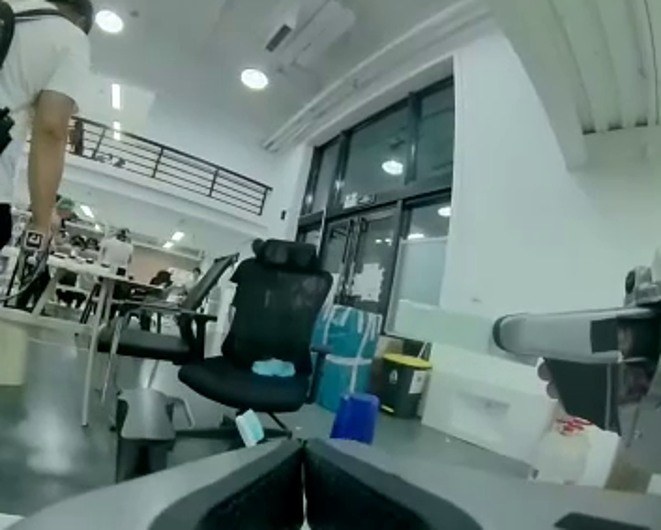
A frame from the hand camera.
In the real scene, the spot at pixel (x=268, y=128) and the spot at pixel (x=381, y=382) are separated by five hundred fifty-nine centimetres, point to point.
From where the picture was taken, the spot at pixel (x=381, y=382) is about two hundred forty-eight centimetres away.
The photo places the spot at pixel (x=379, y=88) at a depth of four hundred fourteen centimetres.
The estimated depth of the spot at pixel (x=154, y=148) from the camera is four hundred sixty-one centimetres.
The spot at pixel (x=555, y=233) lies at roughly two hundred three centimetres from the camera.
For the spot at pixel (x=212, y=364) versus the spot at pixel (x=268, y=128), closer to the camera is the spot at pixel (x=212, y=364).
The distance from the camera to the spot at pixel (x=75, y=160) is three hundred forty-seven centimetres.
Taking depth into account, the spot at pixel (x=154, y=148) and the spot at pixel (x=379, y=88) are four hundred six centimetres apart.
